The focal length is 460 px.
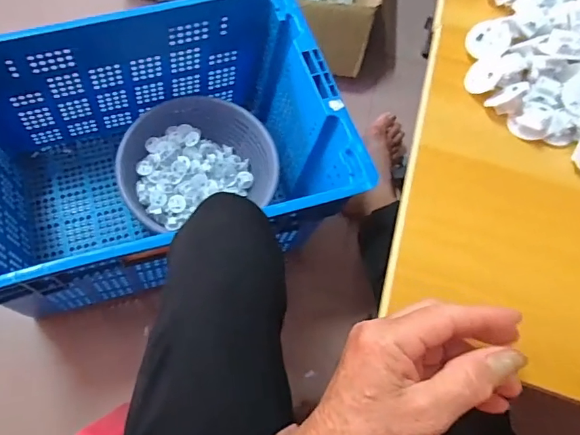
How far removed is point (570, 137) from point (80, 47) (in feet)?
2.221

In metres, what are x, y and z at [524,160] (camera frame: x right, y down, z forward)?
(0.185, -0.048, 0.415)

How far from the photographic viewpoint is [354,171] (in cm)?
66.9

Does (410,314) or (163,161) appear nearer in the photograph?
(410,314)

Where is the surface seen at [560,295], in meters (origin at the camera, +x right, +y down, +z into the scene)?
(0.193, 0.056, 0.385)

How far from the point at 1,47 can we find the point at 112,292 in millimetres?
441

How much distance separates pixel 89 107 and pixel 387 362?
781mm

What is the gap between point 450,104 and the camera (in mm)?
426

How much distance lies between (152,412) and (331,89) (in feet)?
1.685

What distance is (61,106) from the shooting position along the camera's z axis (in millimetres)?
814

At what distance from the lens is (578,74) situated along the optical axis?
43.0cm

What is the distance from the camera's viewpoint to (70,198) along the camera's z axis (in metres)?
0.874

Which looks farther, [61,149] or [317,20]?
[317,20]

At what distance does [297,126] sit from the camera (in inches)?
31.68

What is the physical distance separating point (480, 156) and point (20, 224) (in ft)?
2.441

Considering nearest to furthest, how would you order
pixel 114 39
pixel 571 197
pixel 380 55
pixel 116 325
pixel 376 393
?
pixel 376 393 < pixel 571 197 < pixel 114 39 < pixel 116 325 < pixel 380 55

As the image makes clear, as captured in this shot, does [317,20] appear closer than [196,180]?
No

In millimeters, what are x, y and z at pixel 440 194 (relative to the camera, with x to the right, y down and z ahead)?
(114, -19, 391)

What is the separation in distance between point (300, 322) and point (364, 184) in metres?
0.375

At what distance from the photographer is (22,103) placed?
0.758 metres

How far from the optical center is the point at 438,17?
0.472 m

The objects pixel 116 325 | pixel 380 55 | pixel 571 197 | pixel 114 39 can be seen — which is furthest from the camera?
pixel 380 55

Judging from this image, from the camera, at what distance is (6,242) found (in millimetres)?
684
